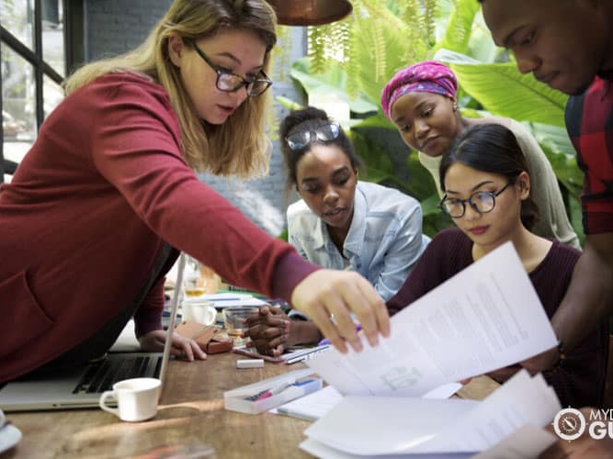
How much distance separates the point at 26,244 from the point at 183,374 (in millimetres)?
389

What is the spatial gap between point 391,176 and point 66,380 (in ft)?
14.3

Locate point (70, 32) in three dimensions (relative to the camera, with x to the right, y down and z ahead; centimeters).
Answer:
(-177, -148, 443)

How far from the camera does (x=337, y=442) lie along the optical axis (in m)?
0.72

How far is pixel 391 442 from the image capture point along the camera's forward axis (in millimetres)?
692

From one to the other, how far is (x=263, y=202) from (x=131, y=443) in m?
5.16

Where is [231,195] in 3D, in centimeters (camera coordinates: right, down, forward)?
(-76, -35, 588)

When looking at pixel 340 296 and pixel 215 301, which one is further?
pixel 215 301

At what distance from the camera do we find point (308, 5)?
1470 millimetres

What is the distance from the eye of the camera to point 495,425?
64cm

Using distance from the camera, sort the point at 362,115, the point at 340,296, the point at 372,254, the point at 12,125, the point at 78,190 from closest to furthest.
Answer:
the point at 340,296 → the point at 78,190 → the point at 372,254 → the point at 12,125 → the point at 362,115

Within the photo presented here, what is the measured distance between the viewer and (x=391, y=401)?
2.60ft

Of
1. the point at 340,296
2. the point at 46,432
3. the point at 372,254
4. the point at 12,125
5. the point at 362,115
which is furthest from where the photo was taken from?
the point at 362,115

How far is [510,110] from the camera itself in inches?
140

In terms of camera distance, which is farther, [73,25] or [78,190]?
[73,25]

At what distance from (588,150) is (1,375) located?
1.12 m

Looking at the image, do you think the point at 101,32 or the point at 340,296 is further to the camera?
the point at 101,32

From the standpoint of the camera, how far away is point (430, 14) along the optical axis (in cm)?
186

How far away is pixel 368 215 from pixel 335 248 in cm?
18

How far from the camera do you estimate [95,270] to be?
3.40ft

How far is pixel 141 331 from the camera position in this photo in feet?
4.76

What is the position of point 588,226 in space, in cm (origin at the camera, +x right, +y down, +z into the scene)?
(54, -1, 109)

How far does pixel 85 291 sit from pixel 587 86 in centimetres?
92
